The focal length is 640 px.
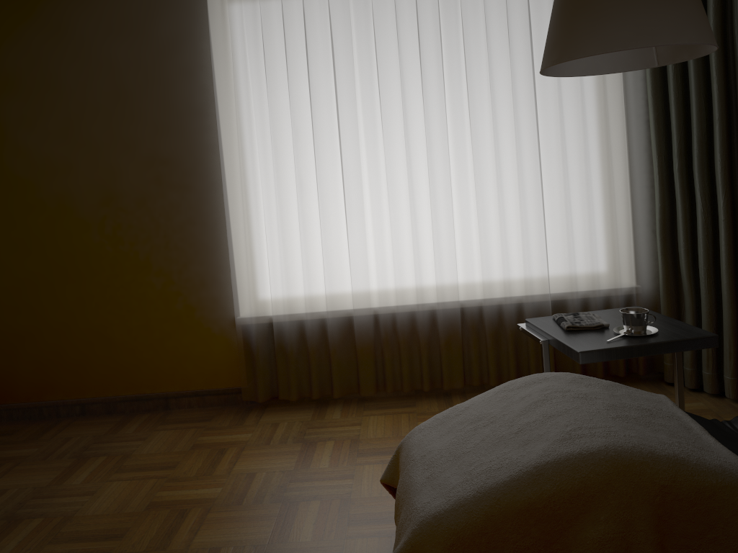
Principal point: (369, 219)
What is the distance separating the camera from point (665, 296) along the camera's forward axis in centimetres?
310

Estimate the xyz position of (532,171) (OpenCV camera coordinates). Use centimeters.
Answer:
(82, -24, 318)

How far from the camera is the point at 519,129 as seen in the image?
315 cm

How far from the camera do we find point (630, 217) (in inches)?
125

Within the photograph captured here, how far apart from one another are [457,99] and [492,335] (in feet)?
3.95

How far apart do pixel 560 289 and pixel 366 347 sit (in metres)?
1.03

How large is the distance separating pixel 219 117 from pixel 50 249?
3.86 ft

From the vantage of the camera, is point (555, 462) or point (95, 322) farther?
point (95, 322)

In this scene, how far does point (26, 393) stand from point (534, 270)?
2.81 metres

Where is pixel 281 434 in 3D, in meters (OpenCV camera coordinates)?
(-0.41, 1.00, 2.97)

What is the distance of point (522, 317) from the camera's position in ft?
10.7

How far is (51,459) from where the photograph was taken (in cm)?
291

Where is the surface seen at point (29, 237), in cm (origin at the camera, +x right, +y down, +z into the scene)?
(-182, 10, 341)

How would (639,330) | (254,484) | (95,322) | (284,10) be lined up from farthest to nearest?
(95,322), (284,10), (254,484), (639,330)

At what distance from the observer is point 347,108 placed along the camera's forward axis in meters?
3.18

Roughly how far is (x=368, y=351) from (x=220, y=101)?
1.48 meters

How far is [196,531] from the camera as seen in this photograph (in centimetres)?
219

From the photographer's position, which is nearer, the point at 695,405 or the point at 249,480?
the point at 249,480

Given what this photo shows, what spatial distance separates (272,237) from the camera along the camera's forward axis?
10.7 ft

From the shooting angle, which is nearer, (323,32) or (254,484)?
(254,484)

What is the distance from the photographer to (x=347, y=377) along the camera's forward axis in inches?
130

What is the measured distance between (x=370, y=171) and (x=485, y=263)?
0.74 m

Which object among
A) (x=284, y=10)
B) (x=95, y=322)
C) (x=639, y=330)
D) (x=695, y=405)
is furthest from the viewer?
(x=95, y=322)
